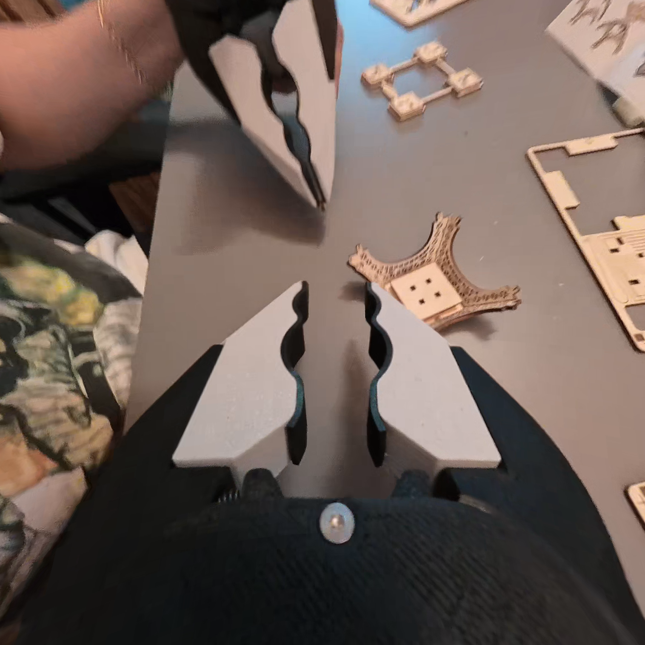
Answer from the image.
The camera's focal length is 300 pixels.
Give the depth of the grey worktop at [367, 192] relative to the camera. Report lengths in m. 0.240 metres.
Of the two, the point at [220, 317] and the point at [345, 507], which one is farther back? The point at [220, 317].
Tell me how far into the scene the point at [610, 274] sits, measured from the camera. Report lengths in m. 0.176 metres.
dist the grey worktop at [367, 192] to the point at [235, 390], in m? 0.210 metres.
